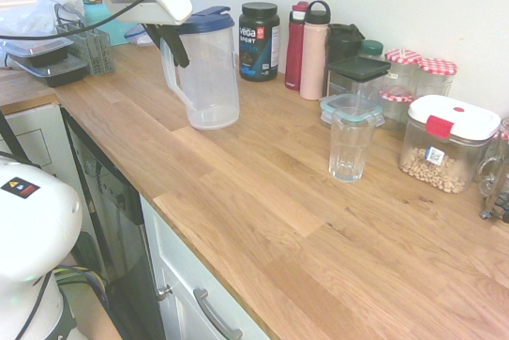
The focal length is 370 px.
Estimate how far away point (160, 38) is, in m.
0.63
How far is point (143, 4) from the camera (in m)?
0.56
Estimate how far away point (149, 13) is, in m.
0.57
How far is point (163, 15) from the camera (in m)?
0.55
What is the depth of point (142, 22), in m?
0.61
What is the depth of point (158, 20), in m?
0.57
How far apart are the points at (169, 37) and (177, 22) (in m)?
0.08
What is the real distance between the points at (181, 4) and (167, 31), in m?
0.09
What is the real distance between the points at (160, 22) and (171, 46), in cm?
6.3
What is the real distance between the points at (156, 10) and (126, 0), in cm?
7.8
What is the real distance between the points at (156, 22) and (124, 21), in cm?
10.5
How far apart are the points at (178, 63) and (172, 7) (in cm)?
14.2
